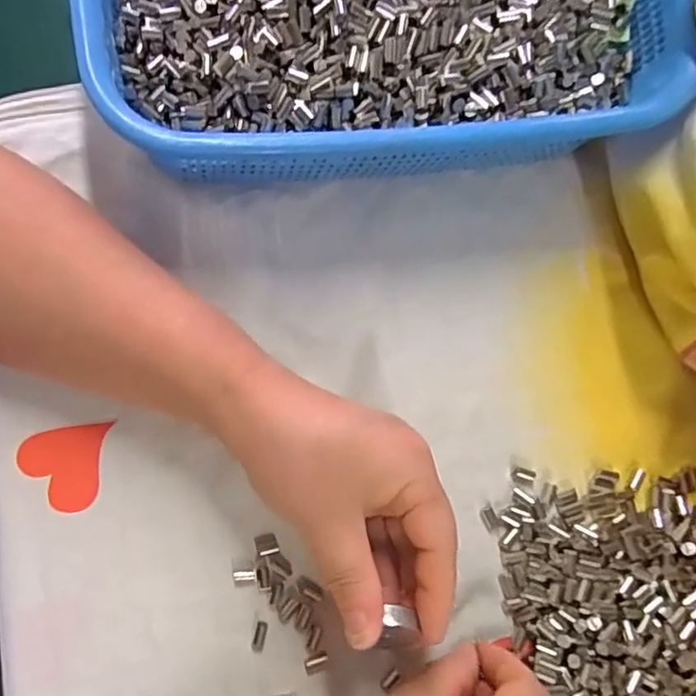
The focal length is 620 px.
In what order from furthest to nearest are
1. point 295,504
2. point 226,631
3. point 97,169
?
point 97,169
point 226,631
point 295,504

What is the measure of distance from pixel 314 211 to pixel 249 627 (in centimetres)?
21.8

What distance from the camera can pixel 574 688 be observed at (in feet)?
1.00

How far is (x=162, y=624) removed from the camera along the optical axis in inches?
10.96

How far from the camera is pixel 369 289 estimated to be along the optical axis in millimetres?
332

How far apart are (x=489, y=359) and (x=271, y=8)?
0.20 m

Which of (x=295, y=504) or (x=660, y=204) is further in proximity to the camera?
(x=660, y=204)

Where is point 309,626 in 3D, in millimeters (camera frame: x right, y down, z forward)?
(-21, 134, 293)

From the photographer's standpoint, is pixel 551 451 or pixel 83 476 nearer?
pixel 83 476

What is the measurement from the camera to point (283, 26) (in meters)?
0.30

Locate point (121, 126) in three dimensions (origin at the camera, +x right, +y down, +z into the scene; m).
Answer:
(-0.098, -0.093, 0.252)

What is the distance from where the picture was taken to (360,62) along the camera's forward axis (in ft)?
1.00

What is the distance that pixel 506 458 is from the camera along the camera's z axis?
0.33 meters

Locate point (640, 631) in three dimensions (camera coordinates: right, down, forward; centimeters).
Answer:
(13.1, 13.4, 31.5)

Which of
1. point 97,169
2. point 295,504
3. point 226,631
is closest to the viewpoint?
point 295,504

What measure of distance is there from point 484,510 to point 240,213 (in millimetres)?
197

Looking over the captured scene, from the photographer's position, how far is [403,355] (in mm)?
328

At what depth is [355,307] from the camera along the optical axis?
328 millimetres

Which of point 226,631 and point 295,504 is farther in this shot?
point 226,631

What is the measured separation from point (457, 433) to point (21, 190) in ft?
0.78

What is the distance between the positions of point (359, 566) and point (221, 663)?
97mm

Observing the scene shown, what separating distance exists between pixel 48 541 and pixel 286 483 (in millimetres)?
128

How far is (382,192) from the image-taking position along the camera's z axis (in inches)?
13.74
